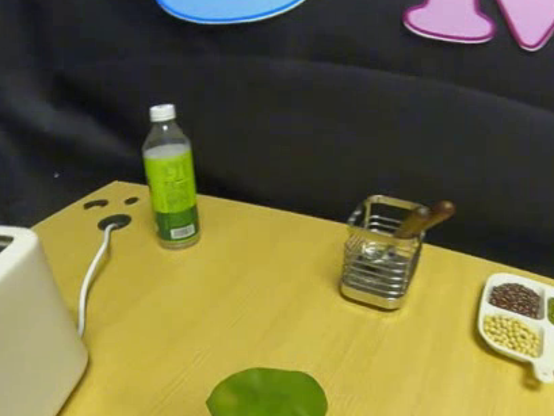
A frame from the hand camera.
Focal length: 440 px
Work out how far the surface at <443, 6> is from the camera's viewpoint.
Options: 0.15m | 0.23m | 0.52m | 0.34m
0.52m
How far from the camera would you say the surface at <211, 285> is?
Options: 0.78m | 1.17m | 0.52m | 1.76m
0.52m
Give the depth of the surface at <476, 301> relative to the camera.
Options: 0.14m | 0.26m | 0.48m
0.48m
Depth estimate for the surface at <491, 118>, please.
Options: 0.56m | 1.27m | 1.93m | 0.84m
0.56m
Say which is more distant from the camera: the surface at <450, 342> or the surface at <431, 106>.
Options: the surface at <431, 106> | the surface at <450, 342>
the surface at <431, 106>
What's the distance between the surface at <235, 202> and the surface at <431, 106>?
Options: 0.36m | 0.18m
0.36m
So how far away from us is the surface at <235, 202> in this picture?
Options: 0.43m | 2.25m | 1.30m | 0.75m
0.75m
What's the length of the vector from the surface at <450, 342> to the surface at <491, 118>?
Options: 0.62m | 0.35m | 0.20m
0.35m
